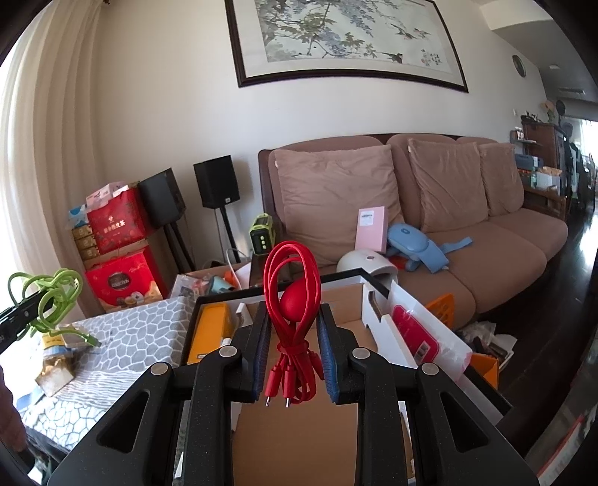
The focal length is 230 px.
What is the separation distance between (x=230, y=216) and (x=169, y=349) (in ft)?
3.16

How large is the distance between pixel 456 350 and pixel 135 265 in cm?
94.9

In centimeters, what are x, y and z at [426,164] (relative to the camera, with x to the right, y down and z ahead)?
(67.7, -42.5, 97.3)

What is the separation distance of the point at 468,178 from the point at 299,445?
4.551ft

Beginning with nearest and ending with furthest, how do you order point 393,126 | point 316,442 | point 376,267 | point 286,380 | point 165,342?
point 286,380 → point 316,442 → point 165,342 → point 376,267 → point 393,126

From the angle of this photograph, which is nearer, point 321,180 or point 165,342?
point 165,342

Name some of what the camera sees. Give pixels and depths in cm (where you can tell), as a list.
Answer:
- bundled flat red cable (292, 299)
- open cardboard box (299, 430): 17.2 cm

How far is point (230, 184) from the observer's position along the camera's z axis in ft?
3.29

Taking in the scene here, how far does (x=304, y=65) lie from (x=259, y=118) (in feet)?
1.37

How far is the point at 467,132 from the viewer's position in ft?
3.95

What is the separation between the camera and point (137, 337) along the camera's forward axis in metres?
0.36

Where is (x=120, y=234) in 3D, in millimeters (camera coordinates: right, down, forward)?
(-716, -56, 756)

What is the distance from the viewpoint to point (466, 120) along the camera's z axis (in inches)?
46.24

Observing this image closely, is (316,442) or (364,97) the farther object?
(364,97)

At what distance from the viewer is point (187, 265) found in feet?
3.58

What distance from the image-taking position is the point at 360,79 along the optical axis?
103.9 cm

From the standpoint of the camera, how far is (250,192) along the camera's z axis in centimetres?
118.5

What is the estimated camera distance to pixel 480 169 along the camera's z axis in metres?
0.96
